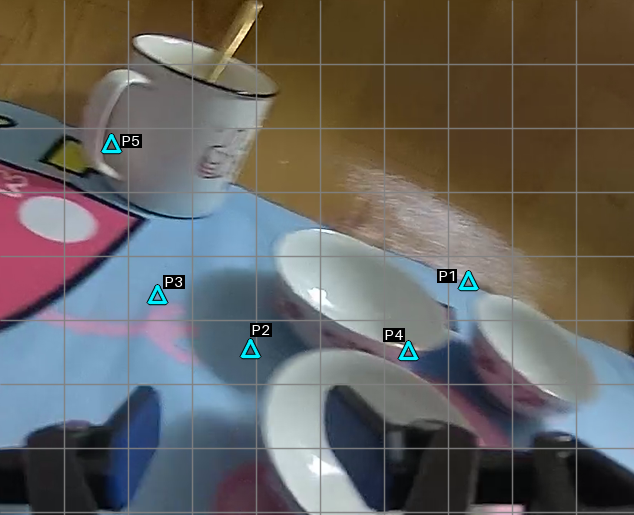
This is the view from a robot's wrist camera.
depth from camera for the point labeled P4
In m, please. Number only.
0.245
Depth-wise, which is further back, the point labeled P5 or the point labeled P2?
point labeled P5
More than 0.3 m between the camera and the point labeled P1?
Yes.
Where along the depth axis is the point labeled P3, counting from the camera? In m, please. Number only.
0.263
